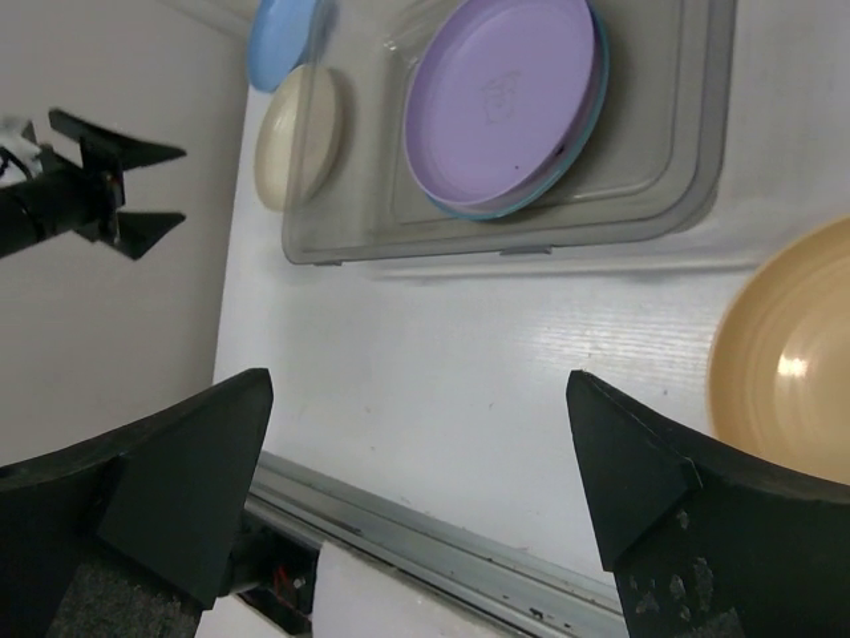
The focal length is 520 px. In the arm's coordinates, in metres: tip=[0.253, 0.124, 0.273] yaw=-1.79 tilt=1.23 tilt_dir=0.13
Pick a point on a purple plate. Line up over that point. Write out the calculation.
Purple plate: pixel (500, 87)
Spot straight below the gripper: (698, 406)
Offset right in the image ~ -0.128 m
Offset up in the image ~ 0.273 m
Image right, in the arm's axes = (cos(yaw), sin(yaw)) = (cos(-1.79), sin(-1.79)) = (-0.217, -0.976)
Image up, in the arm's axes = (-sin(yaw), cos(yaw)) = (0.976, -0.217)
Move = offset right * image right + offset up * image up = -0.128 * (-0.217, -0.976) + 0.273 * (0.976, -0.217) = (0.294, 0.066) m
Goal = tip + move = (0.253, 0.124) + (0.294, 0.066) = (0.547, 0.190) m
Distance to move = sqrt(0.294**2 + 0.066**2) = 0.301 m
Already lined up (within 0.02 m)? 0.301 >= 0.02, so no
